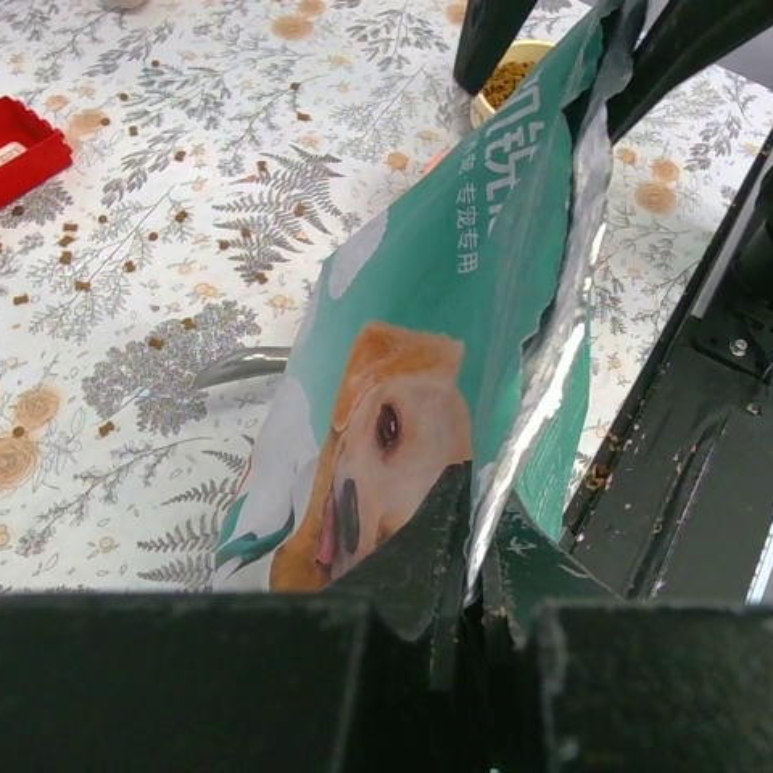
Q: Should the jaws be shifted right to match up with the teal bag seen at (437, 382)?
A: no
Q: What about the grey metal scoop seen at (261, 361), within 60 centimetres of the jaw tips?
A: yes
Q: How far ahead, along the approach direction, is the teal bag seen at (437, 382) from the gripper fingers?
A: 4.1 centimetres
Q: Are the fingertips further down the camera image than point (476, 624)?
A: no
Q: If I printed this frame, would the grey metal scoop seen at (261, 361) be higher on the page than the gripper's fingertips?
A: yes
